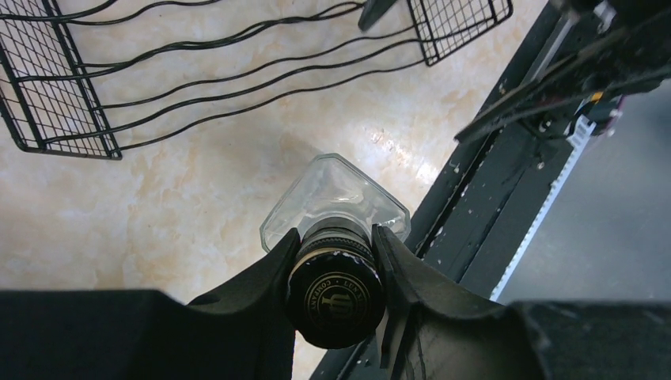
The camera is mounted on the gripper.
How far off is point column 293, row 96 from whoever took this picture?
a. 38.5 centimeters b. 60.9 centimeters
a.

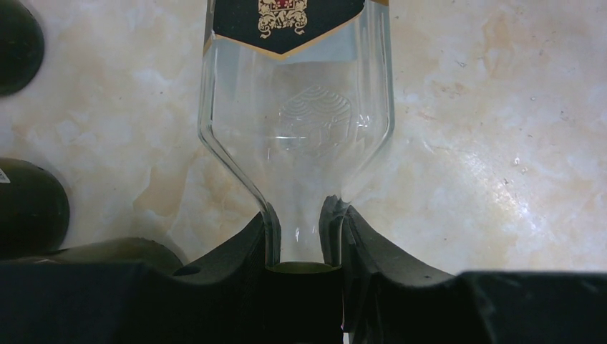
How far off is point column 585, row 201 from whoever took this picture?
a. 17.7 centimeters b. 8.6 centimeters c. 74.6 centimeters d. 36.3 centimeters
a.

